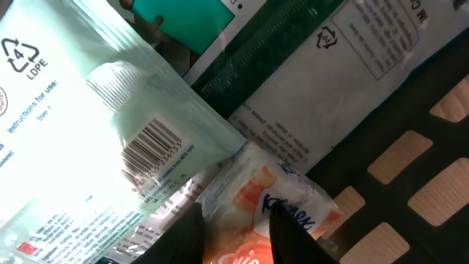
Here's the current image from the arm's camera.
Q: If the barcode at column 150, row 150 were pushed directly toward the centre of the photo, which way would it move in the image, left or right?
A: right
Q: To shove the pale green packet at column 82, row 144 toward the middle of the image, which side of it do you press on, right or left?
A: left
